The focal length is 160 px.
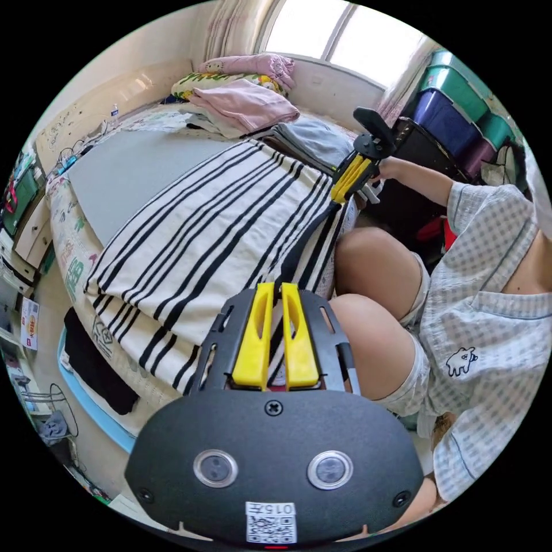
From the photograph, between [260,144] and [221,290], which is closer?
[221,290]

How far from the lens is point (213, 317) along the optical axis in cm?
19.2

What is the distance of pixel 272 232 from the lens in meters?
0.261

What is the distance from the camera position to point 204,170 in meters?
0.299

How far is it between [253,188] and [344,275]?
0.247 meters

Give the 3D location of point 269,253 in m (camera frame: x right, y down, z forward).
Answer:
(-0.014, -0.042, 0.244)

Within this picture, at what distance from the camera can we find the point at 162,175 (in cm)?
27.6

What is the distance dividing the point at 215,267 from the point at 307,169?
1.183 feet

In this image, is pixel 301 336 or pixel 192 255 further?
pixel 192 255

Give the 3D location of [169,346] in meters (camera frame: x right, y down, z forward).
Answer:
(-0.139, 0.083, 0.169)

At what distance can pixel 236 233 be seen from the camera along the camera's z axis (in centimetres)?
24.7

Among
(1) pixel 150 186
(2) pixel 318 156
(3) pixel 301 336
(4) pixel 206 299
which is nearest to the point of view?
(3) pixel 301 336

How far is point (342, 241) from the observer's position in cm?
28.2

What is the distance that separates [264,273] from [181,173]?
12.52 inches

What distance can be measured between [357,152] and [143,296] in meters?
0.442

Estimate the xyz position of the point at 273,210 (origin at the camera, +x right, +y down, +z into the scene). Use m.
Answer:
(-0.009, -0.130, 0.282)

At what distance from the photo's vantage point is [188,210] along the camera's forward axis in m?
0.248

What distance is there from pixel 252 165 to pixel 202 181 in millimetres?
131

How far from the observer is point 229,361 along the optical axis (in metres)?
0.065

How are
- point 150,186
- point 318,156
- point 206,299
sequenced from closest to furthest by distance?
point 206,299
point 150,186
point 318,156

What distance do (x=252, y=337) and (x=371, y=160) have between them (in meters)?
0.340

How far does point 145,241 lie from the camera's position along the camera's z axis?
0.212 m

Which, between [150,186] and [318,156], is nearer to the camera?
[150,186]
